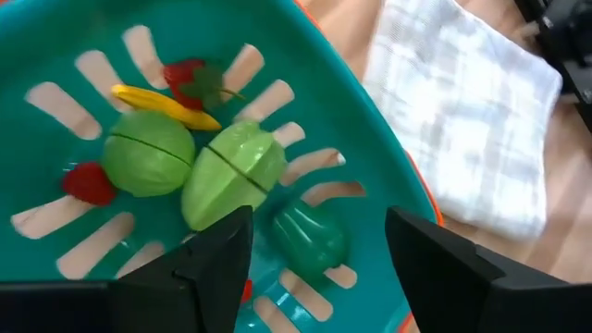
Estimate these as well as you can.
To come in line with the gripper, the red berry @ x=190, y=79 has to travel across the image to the right.
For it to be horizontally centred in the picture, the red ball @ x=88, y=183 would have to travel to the right.
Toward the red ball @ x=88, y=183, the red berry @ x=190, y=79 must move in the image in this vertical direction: down.
